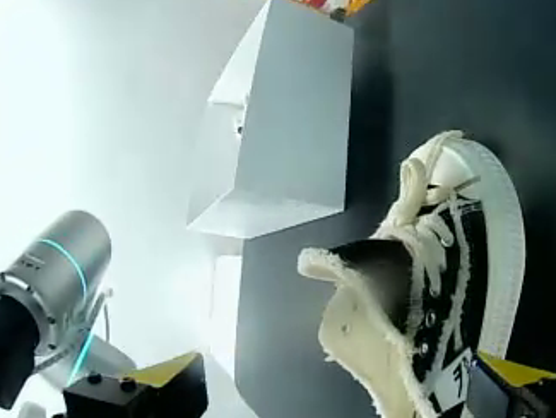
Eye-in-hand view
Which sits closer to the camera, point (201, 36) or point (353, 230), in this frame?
Point (353, 230), it seems.
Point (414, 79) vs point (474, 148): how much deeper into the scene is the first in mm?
Approximately 125 millimetres.
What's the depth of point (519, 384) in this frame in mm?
About 69 millimetres.
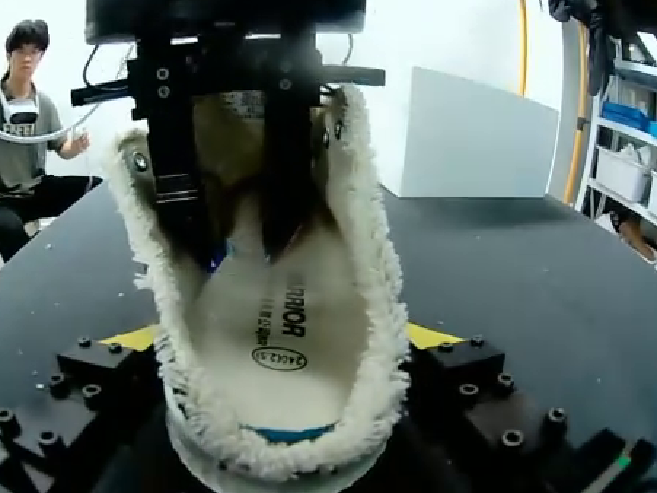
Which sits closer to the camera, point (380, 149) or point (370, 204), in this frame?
Point (370, 204), it seems.
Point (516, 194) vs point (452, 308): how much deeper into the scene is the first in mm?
Approximately 217 millimetres.
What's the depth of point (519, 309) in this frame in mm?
About 165 millimetres.
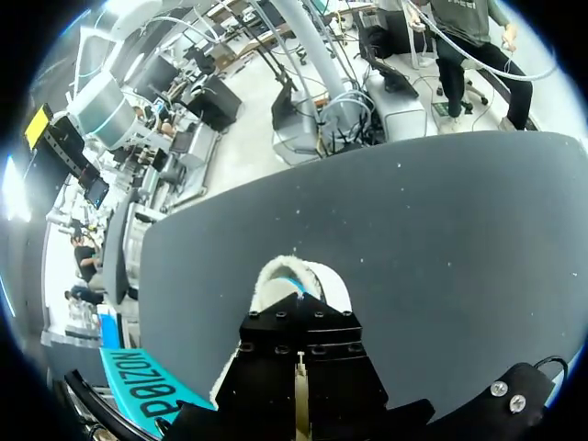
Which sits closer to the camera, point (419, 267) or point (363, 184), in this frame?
Point (419, 267), it seems.
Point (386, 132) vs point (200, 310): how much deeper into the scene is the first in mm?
Approximately 534 millimetres.
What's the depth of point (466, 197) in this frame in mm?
About 139 millimetres.
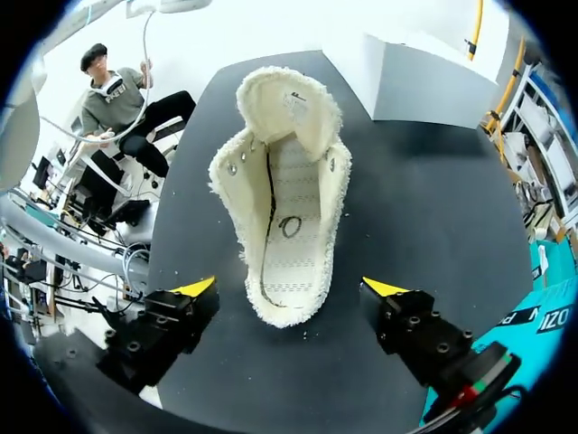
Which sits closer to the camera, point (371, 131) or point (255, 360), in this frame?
Point (255, 360), it seems.
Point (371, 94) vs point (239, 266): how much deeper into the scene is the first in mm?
Approximately 37 millimetres.
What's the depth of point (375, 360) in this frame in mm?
About 140 millimetres.
